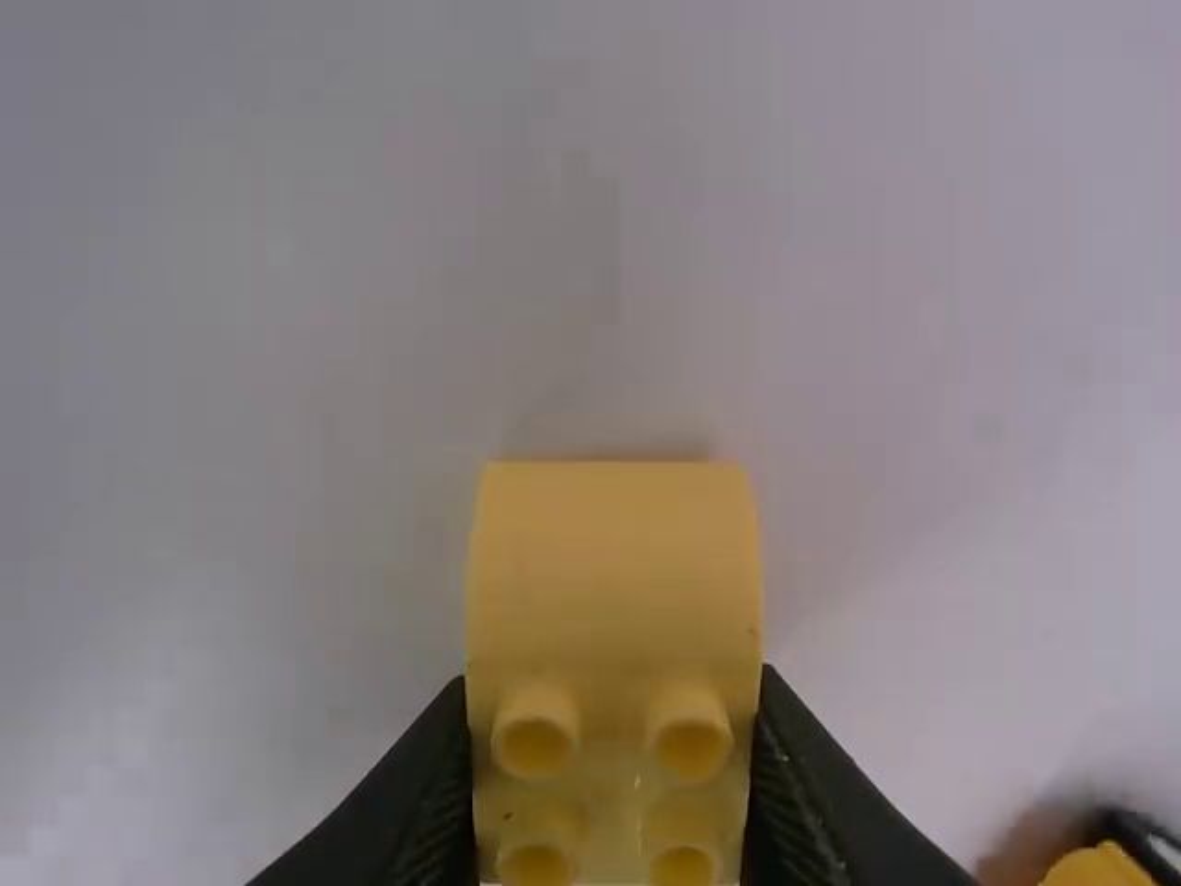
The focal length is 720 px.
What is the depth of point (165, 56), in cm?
6.9
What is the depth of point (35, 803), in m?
0.095
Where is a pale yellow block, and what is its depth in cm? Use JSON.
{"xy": [613, 619], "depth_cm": 7.7}
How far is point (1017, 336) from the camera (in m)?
0.096
